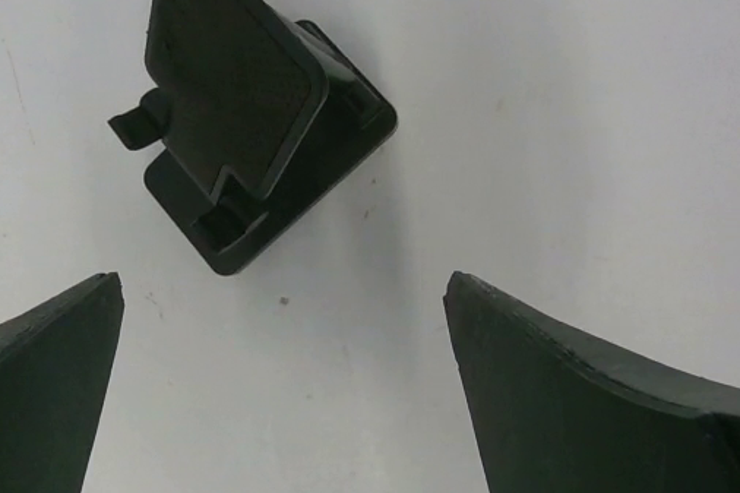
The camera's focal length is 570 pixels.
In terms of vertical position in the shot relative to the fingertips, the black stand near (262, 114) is further up.
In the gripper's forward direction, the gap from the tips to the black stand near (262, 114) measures 5.0 centimetres.
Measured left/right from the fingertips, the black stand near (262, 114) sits 0.6 centimetres to the left.
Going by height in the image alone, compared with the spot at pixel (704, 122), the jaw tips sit lower.
